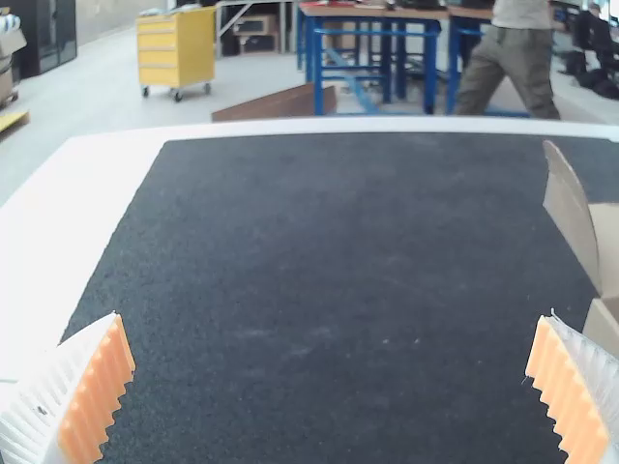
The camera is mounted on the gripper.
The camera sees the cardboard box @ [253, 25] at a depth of 7.067m.
